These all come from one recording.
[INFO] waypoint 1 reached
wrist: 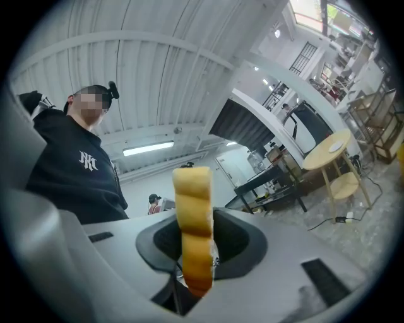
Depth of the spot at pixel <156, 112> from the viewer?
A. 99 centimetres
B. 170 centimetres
B.
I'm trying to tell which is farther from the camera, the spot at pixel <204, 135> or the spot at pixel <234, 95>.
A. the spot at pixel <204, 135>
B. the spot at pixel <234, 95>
A.
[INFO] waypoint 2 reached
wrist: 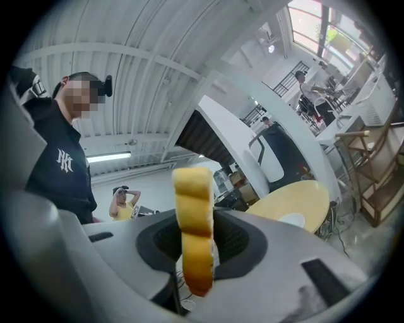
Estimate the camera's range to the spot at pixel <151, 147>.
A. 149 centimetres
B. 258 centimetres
B.
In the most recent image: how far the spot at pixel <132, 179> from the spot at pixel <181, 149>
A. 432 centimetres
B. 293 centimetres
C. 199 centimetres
C.
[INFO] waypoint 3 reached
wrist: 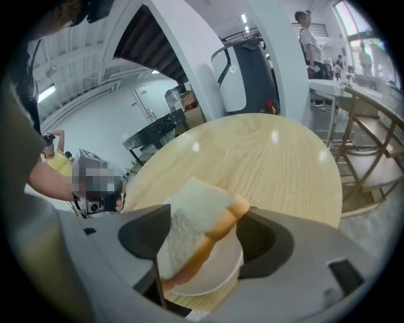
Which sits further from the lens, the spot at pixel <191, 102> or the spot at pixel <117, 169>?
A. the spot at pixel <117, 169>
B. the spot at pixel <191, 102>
A.
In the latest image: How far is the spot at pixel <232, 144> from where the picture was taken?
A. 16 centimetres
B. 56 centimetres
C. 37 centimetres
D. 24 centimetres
D.
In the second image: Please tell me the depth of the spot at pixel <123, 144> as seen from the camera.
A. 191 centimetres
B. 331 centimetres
A.
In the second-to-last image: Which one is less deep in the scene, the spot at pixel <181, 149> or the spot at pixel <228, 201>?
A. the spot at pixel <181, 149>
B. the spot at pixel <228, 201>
B.
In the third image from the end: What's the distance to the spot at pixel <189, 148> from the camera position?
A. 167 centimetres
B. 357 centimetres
B.
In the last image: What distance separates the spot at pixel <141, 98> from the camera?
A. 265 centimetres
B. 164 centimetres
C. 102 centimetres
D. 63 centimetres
A.
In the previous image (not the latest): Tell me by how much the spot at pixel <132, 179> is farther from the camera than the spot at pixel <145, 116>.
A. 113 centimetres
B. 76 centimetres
A.
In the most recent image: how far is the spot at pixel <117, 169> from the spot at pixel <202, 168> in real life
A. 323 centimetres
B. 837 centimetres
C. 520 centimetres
A.
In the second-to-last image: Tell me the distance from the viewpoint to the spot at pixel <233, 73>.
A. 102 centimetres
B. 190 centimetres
A.
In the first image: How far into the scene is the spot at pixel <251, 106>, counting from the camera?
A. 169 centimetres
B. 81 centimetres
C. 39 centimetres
A.
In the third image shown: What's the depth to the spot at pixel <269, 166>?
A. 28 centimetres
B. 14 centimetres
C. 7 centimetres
B.
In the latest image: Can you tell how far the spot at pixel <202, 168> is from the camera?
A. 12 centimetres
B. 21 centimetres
B.
